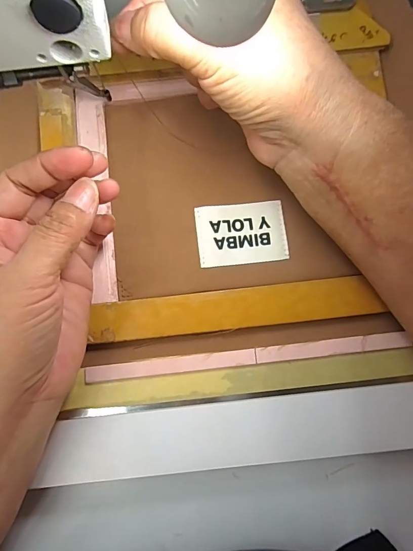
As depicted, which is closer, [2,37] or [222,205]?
[2,37]

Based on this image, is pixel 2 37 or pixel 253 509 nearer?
pixel 2 37

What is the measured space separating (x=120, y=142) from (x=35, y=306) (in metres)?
0.138

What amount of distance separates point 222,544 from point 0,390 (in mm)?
180

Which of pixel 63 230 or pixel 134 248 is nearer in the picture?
pixel 63 230

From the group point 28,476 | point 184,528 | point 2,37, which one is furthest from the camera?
point 184,528

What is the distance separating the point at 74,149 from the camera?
0.172 meters

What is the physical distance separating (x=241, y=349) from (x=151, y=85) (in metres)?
0.191

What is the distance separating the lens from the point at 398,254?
16.6cm

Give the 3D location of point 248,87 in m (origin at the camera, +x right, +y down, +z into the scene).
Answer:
(0.018, -0.081, 0.149)

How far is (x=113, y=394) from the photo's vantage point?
0.723 ft

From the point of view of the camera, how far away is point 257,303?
0.218 meters

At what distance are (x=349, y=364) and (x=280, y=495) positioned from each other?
0.331 ft

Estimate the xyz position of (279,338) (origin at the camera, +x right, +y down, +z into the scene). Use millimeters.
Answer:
(47, 40, 221)

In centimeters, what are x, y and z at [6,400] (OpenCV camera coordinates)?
(-8.9, 5.6, 15.4)

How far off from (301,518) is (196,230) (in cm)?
20.4

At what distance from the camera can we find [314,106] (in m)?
0.149

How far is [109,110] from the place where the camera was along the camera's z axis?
0.240 m

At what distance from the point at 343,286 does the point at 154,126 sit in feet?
0.549

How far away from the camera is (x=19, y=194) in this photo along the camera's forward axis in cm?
18.0

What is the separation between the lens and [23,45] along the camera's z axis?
0.149 metres

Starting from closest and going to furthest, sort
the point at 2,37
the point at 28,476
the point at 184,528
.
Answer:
the point at 2,37, the point at 28,476, the point at 184,528

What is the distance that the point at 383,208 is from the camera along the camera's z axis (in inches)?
6.22
